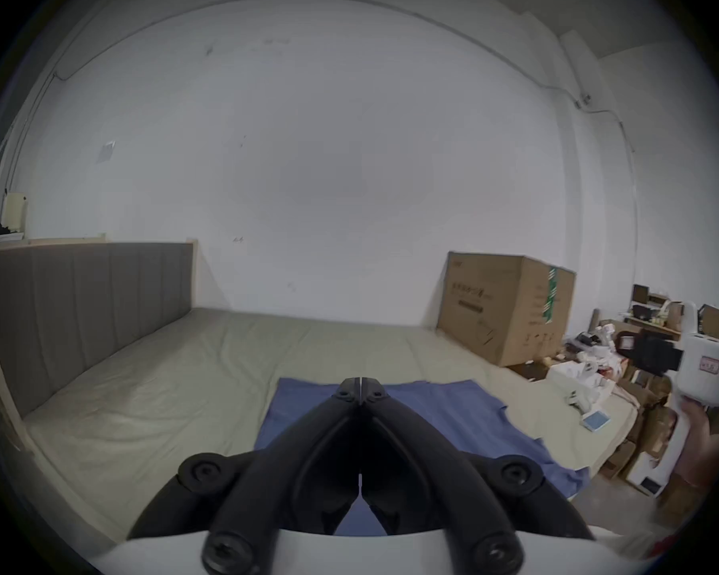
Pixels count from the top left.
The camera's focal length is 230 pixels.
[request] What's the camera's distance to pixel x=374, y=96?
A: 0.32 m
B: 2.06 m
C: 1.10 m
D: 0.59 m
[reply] C
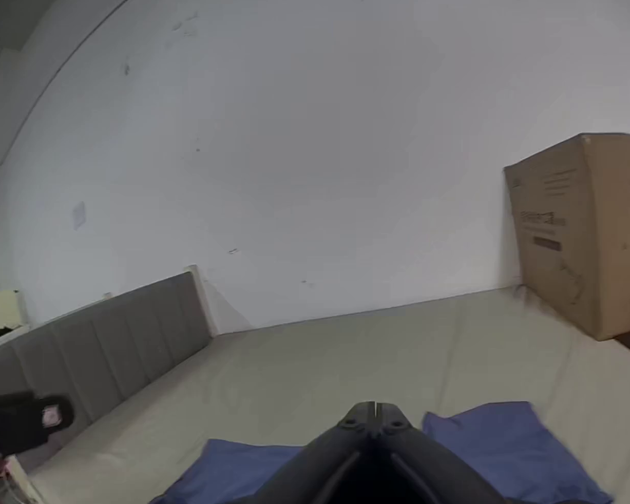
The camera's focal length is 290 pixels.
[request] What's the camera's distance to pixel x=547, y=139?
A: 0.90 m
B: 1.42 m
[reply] A
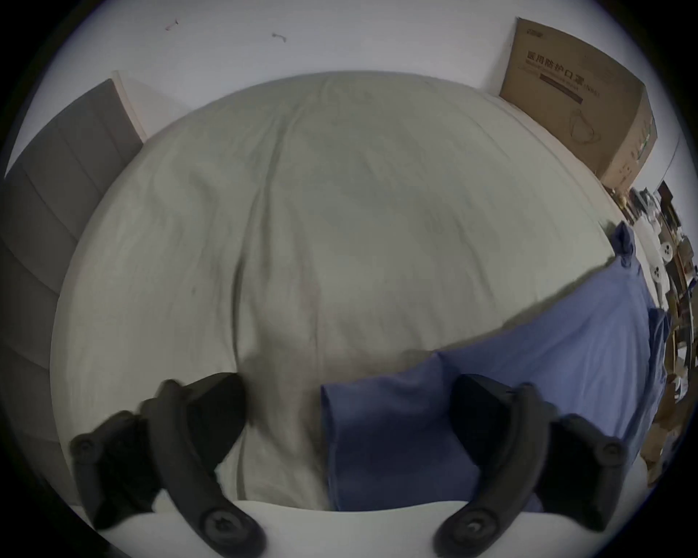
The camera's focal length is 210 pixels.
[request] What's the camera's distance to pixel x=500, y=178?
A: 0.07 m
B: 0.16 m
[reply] B
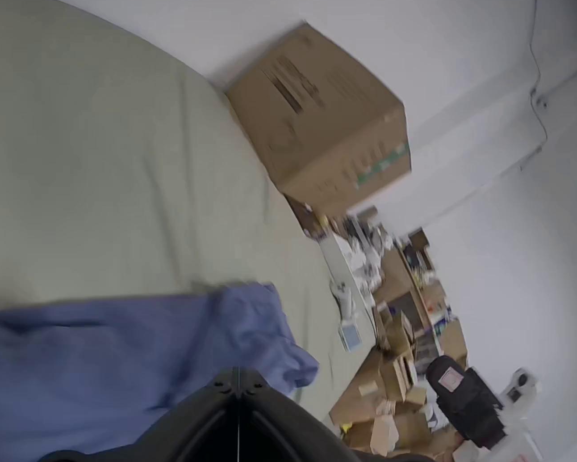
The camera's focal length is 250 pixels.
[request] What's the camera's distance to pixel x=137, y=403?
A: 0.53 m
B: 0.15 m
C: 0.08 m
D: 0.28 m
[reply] B
